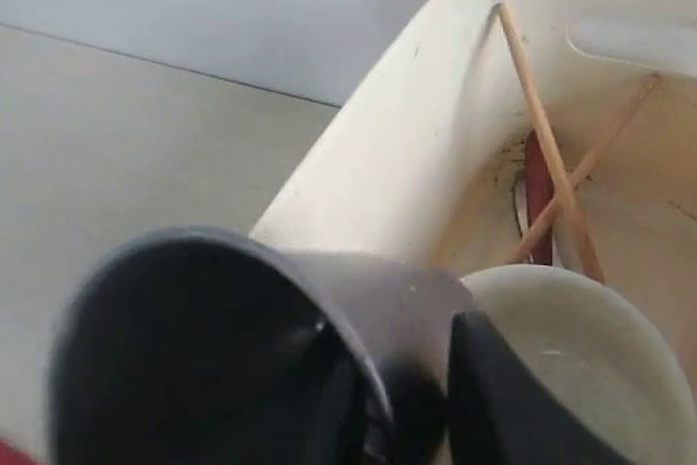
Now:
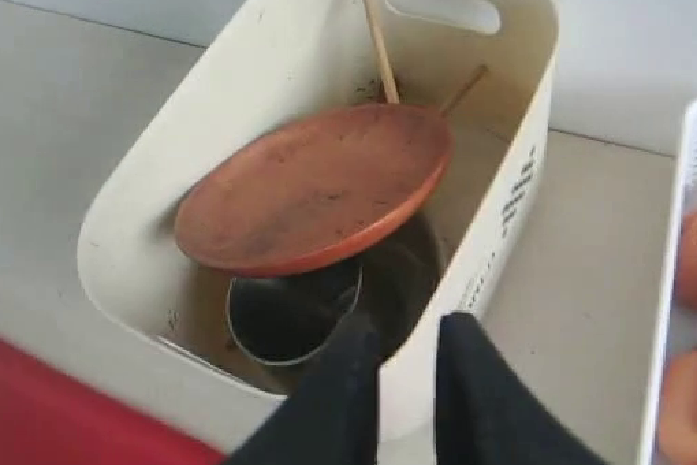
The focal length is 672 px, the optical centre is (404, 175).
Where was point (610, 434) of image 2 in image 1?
out of view
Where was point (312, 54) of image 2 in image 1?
[464, 104]
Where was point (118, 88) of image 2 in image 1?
[197, 143]
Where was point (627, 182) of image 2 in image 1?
out of view
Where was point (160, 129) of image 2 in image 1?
[297, 199]
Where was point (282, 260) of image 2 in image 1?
hidden
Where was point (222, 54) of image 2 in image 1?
[373, 99]
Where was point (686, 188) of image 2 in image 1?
out of view
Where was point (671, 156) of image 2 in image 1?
out of view
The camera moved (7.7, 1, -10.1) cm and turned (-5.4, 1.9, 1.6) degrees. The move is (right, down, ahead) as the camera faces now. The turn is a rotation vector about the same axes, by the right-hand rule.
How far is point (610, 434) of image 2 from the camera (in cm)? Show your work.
Same point in image 1: out of view, so can't triangulate
Depth by eye ≈ 36.2 cm
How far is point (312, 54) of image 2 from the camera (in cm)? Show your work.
Same point in image 1: (464, 104)
Lens distortion: small
Without the rotation = (464, 104) rotated by (5.4, -1.9, -1.6) degrees = (439, 38)
Parallax in x = 439 - 312 = 127 px
Pixels from centre = 439 - 404 = 35 px
Depth = (focal length · move right - pixels from centre · move ahead) / parallax = (672 · 7.7 - 35 · (-10.1)) / 127 = (5174.4 - (-353.5)) / 127 = 5527.9 / 127 = 43.5 cm
